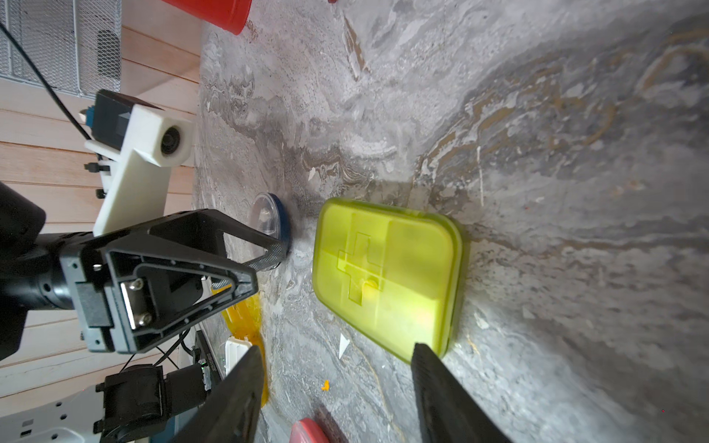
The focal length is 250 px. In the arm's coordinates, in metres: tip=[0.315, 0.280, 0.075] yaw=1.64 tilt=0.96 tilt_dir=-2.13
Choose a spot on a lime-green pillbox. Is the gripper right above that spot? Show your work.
Lime-green pillbox: at (387, 271)
Spot straight below the gripper: (405, 330)
Error right in the image: about -0.010 m
Error up in the image: about 0.026 m
Image right, in the arm's axes = (cos(yaw), sin(yaw)) = (cos(1.64), sin(1.64)) = (-0.069, 0.998)
Image up, in the arm's axes = (-sin(yaw), cos(yaw)) = (-0.998, -0.069)
Move = error right * image right + error up * image up = -0.010 * (-0.069, 0.998) + 0.026 * (-0.998, -0.069) = (-0.025, -0.012) m
New position = tip + move = (0.315, 0.280) + (-0.025, -0.012) = (0.290, 0.268) m
Length of the move = sqrt((-0.025)^2 + (-0.012)^2) = 0.028 m
Lined up (within 0.02 m)? 0.028 >= 0.02, so no
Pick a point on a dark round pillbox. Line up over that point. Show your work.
Dark round pillbox: at (268, 219)
Spot straight below the gripper: (405, 330)
Error right in the image: about -0.165 m
Error up in the image: about 0.056 m
Image right, in the arm's axes = (cos(yaw), sin(yaw)) = (cos(1.64), sin(1.64)) = (-0.069, 0.998)
Image up, in the arm's axes = (-sin(yaw), cos(yaw)) = (-0.998, -0.069)
Move = error right * image right + error up * image up = -0.165 * (-0.069, 0.998) + 0.056 * (-0.998, -0.069) = (-0.045, -0.169) m
New position = tip + move = (0.315, 0.280) + (-0.045, -0.169) = (0.270, 0.111) m
Length of the move = sqrt((-0.045)^2 + (-0.169)^2) = 0.175 m
Already lined up (within 0.02 m)? 0.175 >= 0.02, so no
